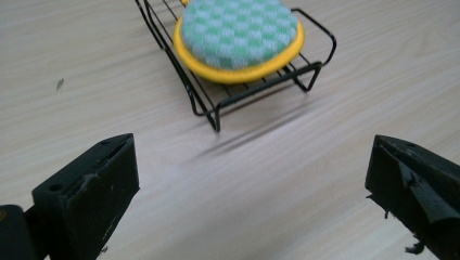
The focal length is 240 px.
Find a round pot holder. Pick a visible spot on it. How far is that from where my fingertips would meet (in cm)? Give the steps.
Where the fingertips would meet: at (250, 145), depth ≈ 11.4 cm
Round pot holder: at (239, 39), depth ≈ 19.5 cm
Ahead = object depth - fingertip depth = 19.5 - 11.4 = 8.1 cm
Right of the fingertips ≈ -0.2 cm
Down from the fingertips ≈ -8.3 cm
Total distance = sqrt(ahead^2 + right^2 + down^2) = sqrt(8.1^2 + (-0.2)^2 + (-8.3)^2) = 11.6 cm
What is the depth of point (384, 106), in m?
0.243
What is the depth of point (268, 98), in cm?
24.5
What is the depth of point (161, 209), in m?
0.185
